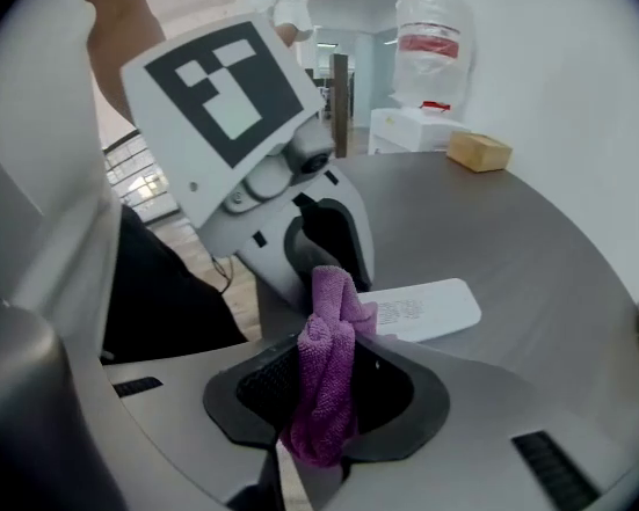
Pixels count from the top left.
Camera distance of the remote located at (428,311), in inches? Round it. Depth: 5 in.
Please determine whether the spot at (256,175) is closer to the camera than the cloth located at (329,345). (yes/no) No.
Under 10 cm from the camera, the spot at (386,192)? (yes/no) No.
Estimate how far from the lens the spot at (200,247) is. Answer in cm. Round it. Maybe 126 cm.
